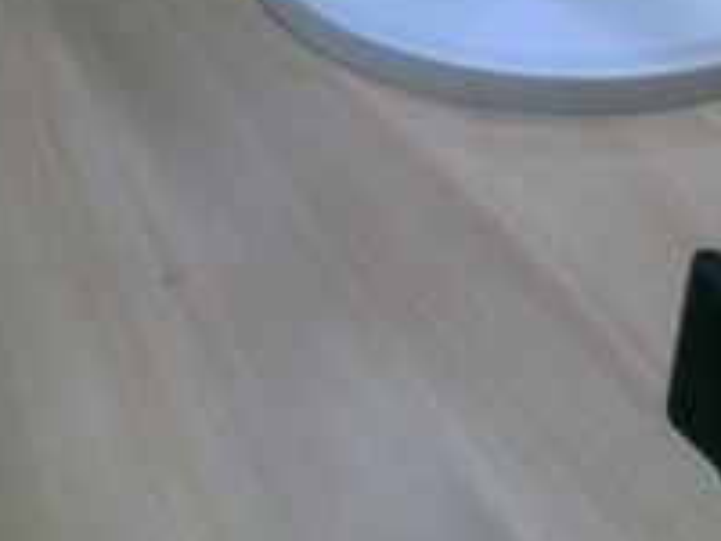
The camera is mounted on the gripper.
### Has pixel (272, 23) got more than 50 cm of space between it and the camera?
No.

### is pixel (434, 117) behind pixel (322, 430) depth-wise
Yes.

### what is distance of pixel (419, 196) to the camera
Measure in centimeters. A rough figure will do.
20

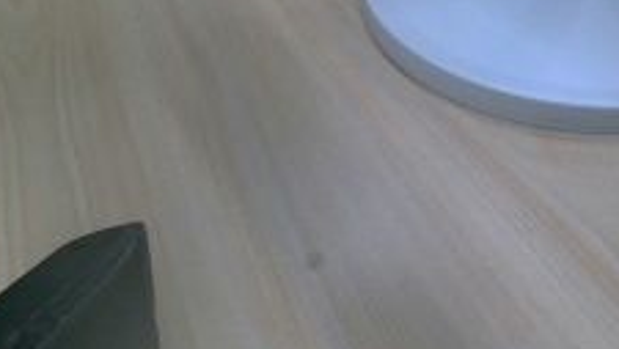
### Has pixel (579, 163) got more than 40 cm of space between it and the camera?
No.

### is pixel (125, 136) behind pixel (130, 262) depth-wise
Yes.

### what is distance of pixel (493, 303) to the camera
Measure in centimeters. A rough figure will do.
17

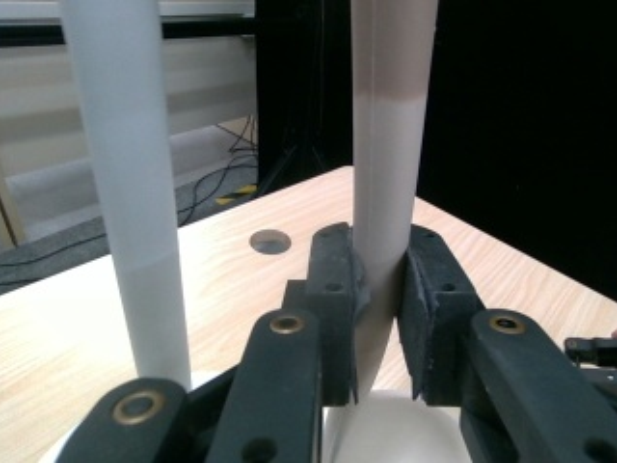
### Has pixel (37, 161) got more than 250 cm of space between it and the camera?
No.

### what is distance of pixel (581, 218) to the camera
Measure in centimeters. A rough figure will do.
92

